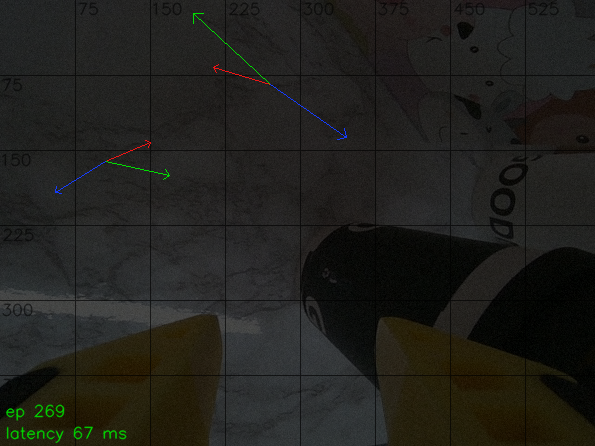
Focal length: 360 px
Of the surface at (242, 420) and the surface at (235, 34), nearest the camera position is the surface at (235, 34).
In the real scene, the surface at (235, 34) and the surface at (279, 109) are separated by 1.5 inches, point to point.
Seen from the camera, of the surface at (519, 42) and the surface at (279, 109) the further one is the surface at (279, 109).
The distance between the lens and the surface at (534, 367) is 2.6 inches.
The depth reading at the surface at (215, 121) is 6.1 inches.
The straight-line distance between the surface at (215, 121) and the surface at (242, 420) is 6.2 inches.
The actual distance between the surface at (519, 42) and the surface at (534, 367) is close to 4.9 inches.
